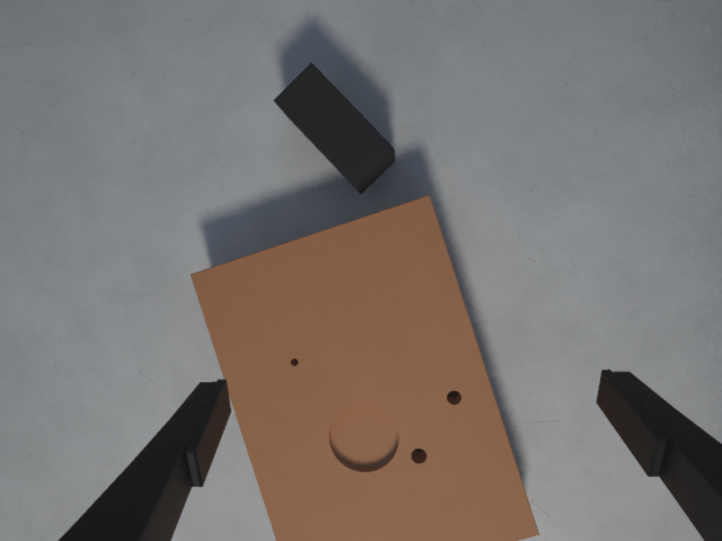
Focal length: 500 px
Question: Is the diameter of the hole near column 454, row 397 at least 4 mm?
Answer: Yes.

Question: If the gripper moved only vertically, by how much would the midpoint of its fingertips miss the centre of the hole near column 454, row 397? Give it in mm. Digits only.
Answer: 55

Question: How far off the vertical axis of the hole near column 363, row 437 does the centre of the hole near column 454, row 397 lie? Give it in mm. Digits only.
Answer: 56

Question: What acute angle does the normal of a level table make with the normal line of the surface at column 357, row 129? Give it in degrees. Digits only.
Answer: 0

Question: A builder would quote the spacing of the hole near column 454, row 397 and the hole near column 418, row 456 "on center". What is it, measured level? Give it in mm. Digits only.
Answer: 39

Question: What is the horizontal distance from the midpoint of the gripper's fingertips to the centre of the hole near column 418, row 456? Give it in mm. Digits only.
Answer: 82

